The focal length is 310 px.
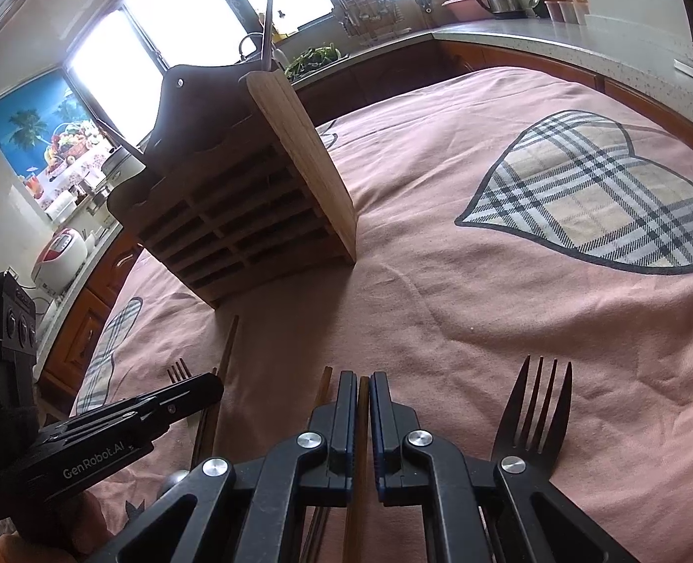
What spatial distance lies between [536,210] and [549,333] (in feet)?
0.289

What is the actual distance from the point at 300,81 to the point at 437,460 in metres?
1.301

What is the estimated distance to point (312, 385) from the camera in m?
0.154

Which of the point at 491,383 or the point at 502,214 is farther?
the point at 502,214

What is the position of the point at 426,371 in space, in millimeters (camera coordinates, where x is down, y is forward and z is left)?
(41, 131, -36)

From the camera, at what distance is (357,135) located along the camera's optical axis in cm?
37.0

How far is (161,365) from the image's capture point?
0.762 feet

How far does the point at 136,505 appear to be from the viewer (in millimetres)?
141

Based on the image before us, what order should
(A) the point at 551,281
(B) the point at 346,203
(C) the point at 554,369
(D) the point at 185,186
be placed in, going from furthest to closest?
1. (B) the point at 346,203
2. (D) the point at 185,186
3. (A) the point at 551,281
4. (C) the point at 554,369

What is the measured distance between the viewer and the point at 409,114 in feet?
1.175

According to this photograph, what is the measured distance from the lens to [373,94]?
106.8 cm

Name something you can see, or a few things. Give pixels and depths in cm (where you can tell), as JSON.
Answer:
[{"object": "brown wooden stick", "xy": [362, 437]}, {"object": "big black fork", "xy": [544, 459], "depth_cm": 8.1}]

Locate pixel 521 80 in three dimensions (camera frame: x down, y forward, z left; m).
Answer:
(-0.287, 0.304, -0.238)

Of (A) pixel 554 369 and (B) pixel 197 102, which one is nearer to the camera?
(A) pixel 554 369

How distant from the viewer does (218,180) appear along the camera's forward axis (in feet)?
0.536

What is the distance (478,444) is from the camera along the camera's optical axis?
99 mm

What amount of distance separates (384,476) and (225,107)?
0.228 meters

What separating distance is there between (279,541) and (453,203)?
0.210m
